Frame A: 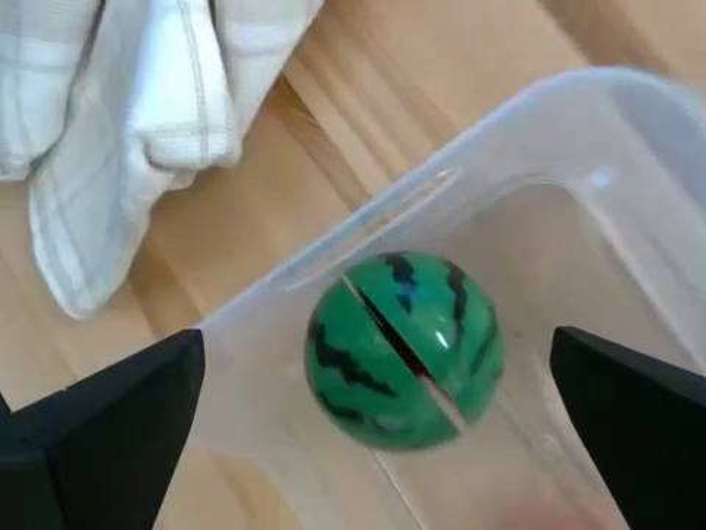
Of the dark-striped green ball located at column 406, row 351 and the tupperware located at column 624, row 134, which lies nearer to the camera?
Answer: the dark-striped green ball
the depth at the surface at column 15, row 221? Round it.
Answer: roughly 24 cm
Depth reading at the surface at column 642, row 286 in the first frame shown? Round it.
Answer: roughly 17 cm
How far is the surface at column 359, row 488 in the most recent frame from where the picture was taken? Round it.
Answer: roughly 20 cm
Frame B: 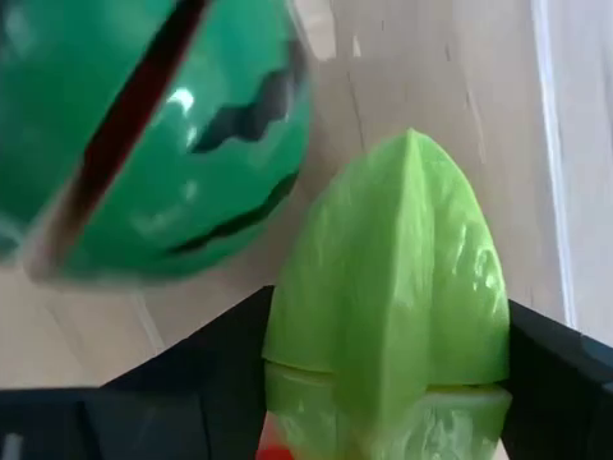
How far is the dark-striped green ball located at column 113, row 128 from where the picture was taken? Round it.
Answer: roughly 6 cm
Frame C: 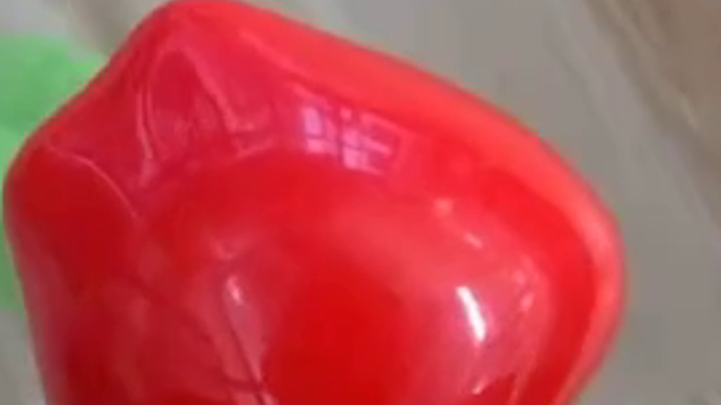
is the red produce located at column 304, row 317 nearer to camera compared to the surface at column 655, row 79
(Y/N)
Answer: Y
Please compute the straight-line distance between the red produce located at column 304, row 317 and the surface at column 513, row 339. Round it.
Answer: roughly 2 cm
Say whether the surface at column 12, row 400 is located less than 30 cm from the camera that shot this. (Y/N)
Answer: Y
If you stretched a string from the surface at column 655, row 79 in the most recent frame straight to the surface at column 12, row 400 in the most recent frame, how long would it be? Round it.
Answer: roughly 15 cm
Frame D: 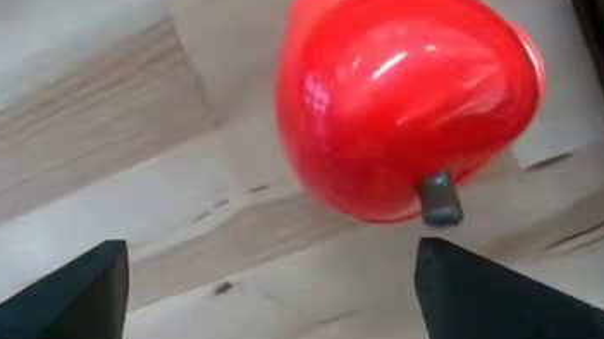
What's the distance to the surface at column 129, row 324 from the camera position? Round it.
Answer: roughly 18 cm
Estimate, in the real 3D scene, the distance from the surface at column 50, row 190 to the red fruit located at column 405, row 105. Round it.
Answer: roughly 12 cm
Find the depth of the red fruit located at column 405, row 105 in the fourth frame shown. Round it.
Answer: roughly 11 cm
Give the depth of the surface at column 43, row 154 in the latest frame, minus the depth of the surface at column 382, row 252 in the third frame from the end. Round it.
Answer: 10 cm
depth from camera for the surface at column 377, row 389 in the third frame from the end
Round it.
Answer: roughly 7 cm
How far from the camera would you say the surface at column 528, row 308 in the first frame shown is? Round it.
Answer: roughly 18 cm
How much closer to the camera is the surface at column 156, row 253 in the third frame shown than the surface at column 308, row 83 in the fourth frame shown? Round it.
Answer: 5 cm
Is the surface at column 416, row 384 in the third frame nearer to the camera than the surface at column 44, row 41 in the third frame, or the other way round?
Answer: the surface at column 416, row 384 in the third frame
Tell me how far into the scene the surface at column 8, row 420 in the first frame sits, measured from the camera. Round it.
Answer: roughly 6 cm
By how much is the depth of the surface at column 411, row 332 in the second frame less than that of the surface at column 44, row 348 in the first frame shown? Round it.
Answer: 17 cm
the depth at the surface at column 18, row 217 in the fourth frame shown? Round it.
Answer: roughly 18 cm
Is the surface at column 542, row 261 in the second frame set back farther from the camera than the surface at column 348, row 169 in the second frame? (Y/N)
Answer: Y
